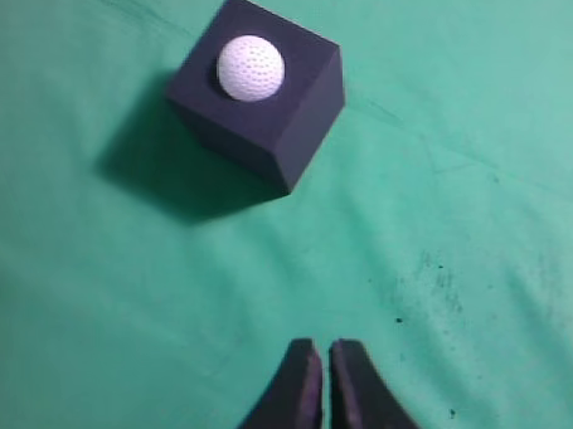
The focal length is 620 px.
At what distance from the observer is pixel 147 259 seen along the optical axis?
45.0cm

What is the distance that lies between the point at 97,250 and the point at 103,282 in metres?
0.02

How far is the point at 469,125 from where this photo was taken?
456 mm

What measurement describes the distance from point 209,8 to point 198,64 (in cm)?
14.5

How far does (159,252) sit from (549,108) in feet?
1.00

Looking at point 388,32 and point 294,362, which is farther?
point 388,32

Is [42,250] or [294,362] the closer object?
[294,362]

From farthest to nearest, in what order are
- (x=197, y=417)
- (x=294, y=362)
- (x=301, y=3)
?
(x=301, y=3) > (x=197, y=417) > (x=294, y=362)

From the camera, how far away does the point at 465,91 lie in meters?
0.47

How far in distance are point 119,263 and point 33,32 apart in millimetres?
213

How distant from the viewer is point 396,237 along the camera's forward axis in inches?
17.22

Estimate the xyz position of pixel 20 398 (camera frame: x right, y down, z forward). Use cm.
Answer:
(-17.7, 12.3, 43.2)

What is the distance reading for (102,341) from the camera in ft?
1.43

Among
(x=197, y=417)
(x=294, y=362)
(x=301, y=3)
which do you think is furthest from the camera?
(x=301, y=3)

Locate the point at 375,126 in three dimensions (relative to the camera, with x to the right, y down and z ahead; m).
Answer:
(0.068, -0.067, 0.467)

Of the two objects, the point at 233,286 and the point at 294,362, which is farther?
the point at 233,286

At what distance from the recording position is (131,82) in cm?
49.2

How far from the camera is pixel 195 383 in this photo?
42.2 cm

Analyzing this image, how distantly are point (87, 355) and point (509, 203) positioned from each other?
0.31 metres

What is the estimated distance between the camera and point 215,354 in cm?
42.7

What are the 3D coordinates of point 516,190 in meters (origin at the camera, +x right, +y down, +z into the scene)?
(0.165, -0.017, 0.435)

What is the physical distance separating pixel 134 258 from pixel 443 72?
10.70 inches

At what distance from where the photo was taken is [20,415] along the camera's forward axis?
1.406ft
